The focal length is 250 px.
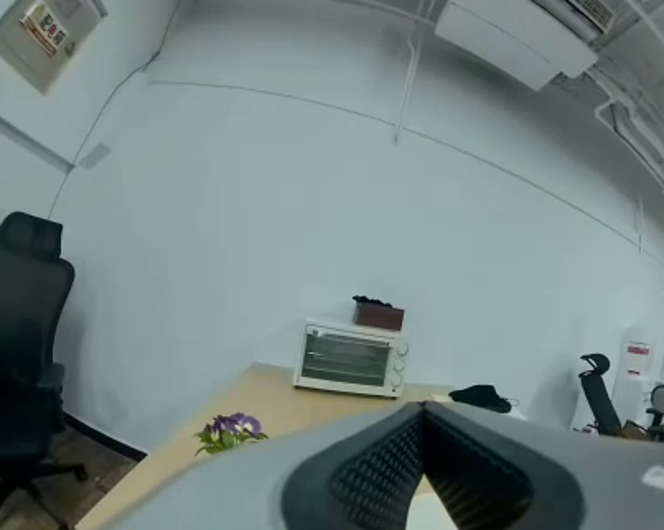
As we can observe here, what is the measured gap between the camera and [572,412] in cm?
103.4

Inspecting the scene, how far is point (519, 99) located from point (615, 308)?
6.310ft

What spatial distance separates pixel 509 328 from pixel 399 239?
0.830 m

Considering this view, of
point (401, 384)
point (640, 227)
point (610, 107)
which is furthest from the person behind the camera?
point (640, 227)

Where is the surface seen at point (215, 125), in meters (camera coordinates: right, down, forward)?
(-0.653, -0.727, 1.276)

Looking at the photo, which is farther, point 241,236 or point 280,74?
point 280,74

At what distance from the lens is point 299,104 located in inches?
51.12

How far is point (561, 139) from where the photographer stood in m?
1.336

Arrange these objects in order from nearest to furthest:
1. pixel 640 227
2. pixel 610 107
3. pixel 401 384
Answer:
pixel 401 384 < pixel 610 107 < pixel 640 227

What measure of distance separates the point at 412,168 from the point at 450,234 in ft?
1.362

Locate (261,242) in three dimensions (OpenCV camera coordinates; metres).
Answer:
(-0.327, -0.103, 1.193)

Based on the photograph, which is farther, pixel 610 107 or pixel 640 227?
pixel 640 227

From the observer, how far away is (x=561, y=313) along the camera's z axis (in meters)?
1.143

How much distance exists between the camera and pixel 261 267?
1.178 m

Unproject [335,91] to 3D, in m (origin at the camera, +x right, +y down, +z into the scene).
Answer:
(-0.035, -0.989, 1.314)

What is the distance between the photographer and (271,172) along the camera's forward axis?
124.0 cm

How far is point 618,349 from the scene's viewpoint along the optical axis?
42.80 inches

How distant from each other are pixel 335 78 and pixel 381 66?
317mm

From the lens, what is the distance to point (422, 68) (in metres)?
1.368

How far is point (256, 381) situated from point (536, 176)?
198.9 centimetres

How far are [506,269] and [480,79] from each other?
143.0cm

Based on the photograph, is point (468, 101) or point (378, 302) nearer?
point (378, 302)

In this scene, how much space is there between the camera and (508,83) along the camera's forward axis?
54.61 inches
